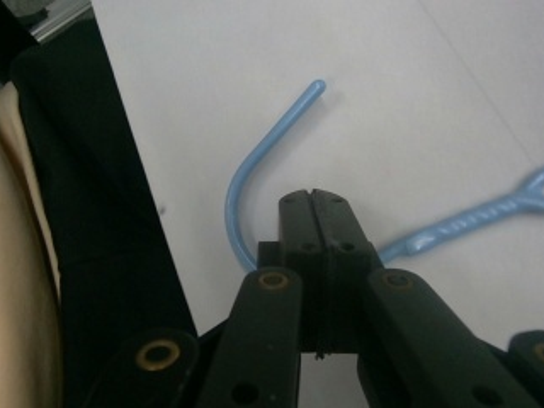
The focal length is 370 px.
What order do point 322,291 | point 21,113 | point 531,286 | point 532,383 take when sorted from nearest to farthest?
1. point 532,383
2. point 322,291
3. point 531,286
4. point 21,113

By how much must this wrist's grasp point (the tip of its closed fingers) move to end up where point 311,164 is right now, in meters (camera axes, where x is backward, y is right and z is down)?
(-0.004, 0.002, -0.019)

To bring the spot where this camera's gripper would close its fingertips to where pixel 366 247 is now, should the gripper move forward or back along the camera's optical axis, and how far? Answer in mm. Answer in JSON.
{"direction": "back", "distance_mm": 38}

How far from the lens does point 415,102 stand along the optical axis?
11.1 centimetres

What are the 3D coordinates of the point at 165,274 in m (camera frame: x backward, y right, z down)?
(-0.198, -0.057, 0.038)

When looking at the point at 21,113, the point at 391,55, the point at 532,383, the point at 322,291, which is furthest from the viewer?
the point at 21,113

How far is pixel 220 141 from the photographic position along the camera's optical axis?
127 millimetres

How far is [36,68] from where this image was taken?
0.259 meters

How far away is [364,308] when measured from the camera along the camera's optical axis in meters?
0.067

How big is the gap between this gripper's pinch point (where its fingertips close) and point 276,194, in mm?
14

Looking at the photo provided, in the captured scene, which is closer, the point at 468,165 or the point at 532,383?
the point at 532,383

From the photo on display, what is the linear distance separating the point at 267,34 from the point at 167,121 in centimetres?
4.7

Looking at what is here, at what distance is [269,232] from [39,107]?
209 mm

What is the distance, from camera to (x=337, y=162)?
11.4 centimetres

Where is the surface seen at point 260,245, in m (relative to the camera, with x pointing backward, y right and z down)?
(-0.086, -0.003, 0.010)

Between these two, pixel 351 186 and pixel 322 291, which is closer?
pixel 322 291

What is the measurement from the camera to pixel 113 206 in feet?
0.701

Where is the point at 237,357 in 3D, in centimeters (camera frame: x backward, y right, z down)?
(-5.1, -0.5, 2.1)

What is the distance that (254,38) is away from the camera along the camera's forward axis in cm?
13.1

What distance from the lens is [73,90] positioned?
9.59 inches

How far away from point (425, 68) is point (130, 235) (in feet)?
0.554

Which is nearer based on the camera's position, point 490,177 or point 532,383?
point 532,383

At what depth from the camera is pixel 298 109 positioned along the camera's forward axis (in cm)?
12.0

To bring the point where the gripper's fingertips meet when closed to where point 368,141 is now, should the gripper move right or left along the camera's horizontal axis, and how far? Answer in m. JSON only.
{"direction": "right", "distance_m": 0.019}

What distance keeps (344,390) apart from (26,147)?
0.231 m

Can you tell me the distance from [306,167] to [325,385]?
0.064m
